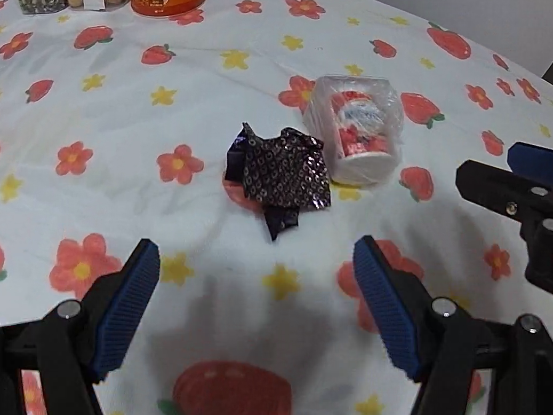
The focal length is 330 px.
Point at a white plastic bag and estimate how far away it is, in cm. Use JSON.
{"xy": [355, 115], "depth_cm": 23.5}
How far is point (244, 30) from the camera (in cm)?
36.4
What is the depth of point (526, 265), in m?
0.23
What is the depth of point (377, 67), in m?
0.35
